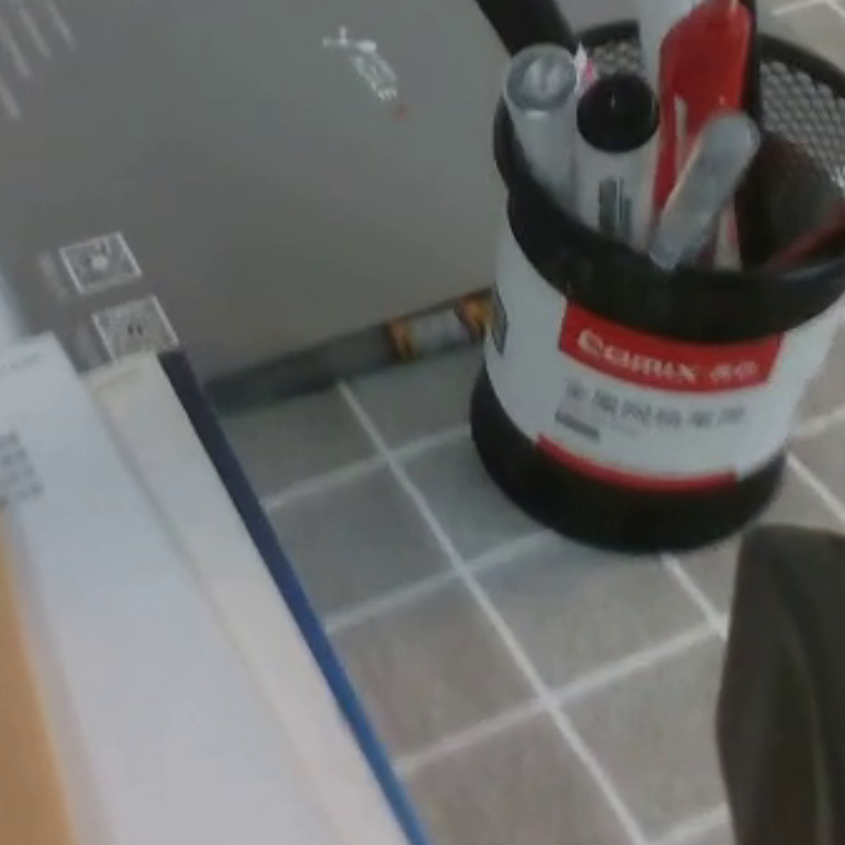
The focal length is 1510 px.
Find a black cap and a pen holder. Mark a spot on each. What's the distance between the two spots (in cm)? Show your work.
Black cap: at (618, 114), depth ~ 32.1 cm
Pen holder: at (640, 389), depth ~ 34.0 cm
Difference in the image plane ~ 6.0 cm
Depth difference = 34.0 - 32.1 = 1.9 cm
Total distance = sqrt(difference in the image plane**2 + depth difference**2) = sqrt(6.0**2 + 1.9**2) = 6.3 cm
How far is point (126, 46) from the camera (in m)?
0.53
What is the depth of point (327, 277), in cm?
44.6
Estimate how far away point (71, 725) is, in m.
0.29
